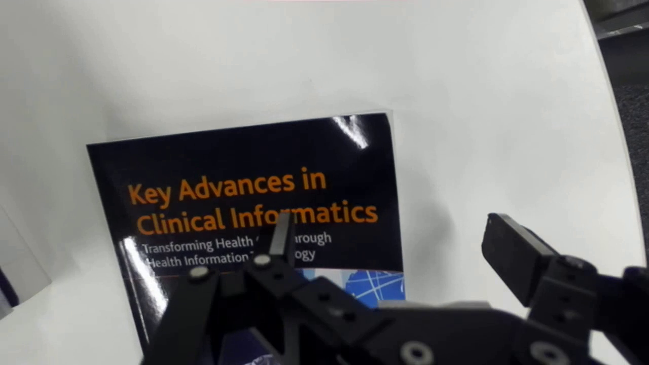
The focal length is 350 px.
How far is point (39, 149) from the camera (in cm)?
19.3
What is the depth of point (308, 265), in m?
0.188
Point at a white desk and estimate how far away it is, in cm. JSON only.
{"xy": [487, 126], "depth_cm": 16.6}
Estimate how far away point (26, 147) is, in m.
0.193
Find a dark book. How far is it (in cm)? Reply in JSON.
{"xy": [243, 200], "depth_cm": 18.3}
